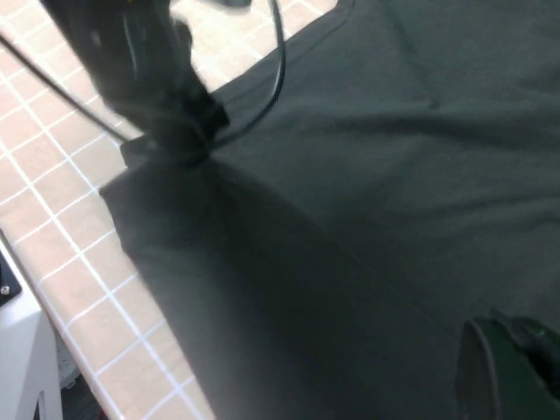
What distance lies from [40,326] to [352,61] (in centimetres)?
35.1

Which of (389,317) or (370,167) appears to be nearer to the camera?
(389,317)

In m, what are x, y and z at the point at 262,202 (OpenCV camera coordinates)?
(-0.014, -0.006, 0.429)

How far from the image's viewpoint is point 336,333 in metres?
0.358

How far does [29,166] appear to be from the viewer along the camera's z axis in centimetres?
49.7

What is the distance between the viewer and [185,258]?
0.413m

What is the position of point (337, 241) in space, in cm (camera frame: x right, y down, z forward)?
(4.3, 2.4, 39.8)

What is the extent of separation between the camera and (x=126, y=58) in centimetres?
31.1

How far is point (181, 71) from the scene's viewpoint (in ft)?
1.104

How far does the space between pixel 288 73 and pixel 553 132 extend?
238 millimetres

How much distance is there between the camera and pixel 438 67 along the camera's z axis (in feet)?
1.559

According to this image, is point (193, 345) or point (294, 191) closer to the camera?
point (193, 345)

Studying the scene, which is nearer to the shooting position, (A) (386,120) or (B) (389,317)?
(B) (389,317)

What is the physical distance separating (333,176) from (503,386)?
1.157ft

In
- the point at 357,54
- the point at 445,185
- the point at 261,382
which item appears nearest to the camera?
the point at 261,382

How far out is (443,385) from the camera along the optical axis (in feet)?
1.073

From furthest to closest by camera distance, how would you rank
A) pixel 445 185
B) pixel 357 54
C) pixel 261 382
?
pixel 357 54 → pixel 445 185 → pixel 261 382

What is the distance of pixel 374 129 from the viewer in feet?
1.476

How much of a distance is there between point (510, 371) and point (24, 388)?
1.388ft

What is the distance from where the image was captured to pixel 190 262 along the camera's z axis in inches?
16.13

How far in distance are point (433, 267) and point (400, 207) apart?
56 mm

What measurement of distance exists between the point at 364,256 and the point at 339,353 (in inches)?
2.93

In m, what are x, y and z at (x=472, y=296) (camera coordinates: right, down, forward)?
(0.132, 0.059, 0.356)
